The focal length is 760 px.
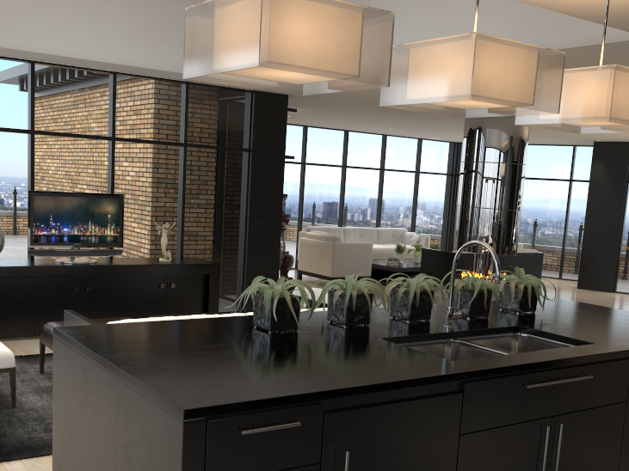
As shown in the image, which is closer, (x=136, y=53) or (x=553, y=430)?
(x=553, y=430)

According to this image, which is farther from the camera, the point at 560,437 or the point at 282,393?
the point at 560,437

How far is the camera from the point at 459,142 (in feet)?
55.2

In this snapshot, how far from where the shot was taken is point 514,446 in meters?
2.84

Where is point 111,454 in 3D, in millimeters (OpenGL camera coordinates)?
(-673, -724, -2459)

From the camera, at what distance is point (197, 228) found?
9088mm

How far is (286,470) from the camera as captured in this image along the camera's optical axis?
7.30 feet

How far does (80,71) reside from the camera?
8.15 meters

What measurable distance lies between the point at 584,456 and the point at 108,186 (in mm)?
6474

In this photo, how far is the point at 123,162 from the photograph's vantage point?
8.50 m

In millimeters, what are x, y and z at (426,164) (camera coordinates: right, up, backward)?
(2400, 1511, -16524)

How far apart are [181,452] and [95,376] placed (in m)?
0.69

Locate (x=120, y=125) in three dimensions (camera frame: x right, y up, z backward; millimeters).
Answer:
(-2133, 1195, -8442)

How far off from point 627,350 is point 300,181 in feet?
38.4

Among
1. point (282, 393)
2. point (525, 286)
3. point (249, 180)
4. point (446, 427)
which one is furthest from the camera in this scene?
point (249, 180)

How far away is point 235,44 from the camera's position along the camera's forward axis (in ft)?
8.39

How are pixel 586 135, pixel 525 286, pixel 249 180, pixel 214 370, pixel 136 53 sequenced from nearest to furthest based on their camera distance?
1. pixel 214 370
2. pixel 525 286
3. pixel 136 53
4. pixel 249 180
5. pixel 586 135

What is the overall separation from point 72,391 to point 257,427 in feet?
3.17

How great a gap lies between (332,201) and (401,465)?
12.8m

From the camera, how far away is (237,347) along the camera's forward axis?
280cm

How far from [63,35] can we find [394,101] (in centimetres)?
505

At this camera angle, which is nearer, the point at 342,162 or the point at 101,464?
the point at 101,464

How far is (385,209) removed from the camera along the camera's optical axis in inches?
629
